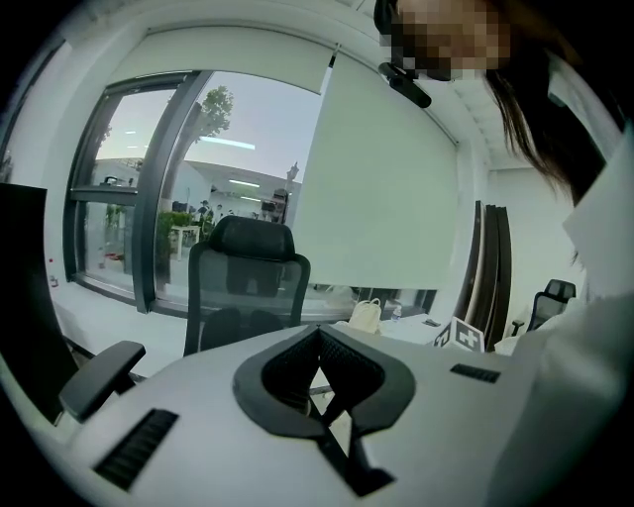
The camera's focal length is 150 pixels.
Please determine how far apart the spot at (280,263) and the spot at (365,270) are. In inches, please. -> Roughly 21.8 in
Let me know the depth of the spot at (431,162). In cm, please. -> Roughly 106.4 cm
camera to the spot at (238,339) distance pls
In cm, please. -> Roughly 47.4 cm
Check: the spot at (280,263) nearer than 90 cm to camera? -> Yes
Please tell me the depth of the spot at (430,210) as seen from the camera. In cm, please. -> Roughly 110.8 cm
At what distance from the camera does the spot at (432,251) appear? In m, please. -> Roughly 1.183 m
